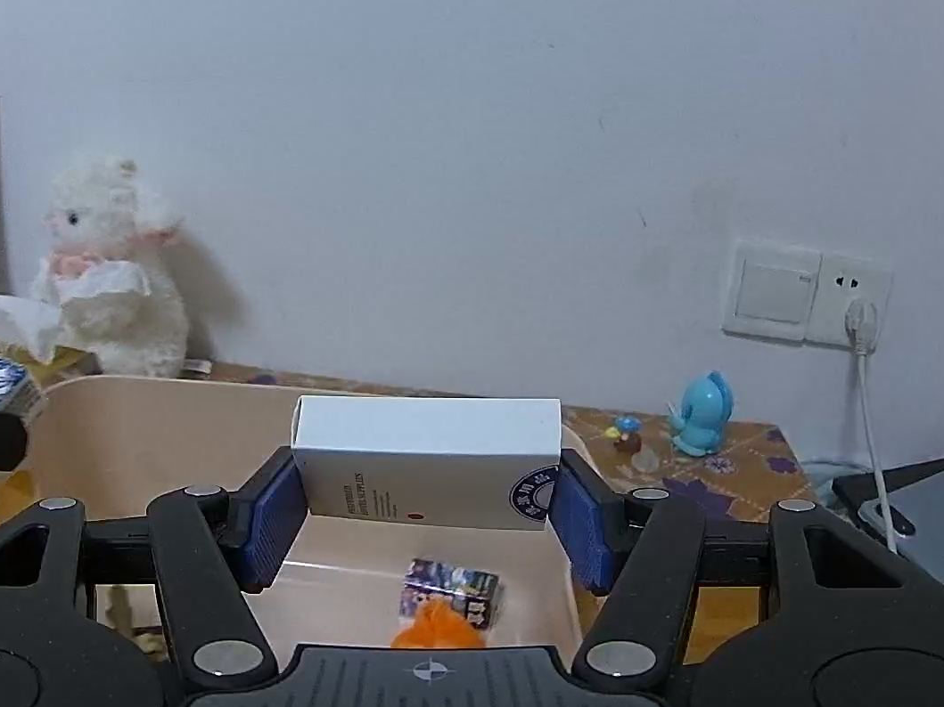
Is the wall socket seen at (846, 278) farther from the right or left edge of the photo?

left

Would turning the camera to the right make the wall socket seen at (846, 278) drift toward the edge of the frame?

no

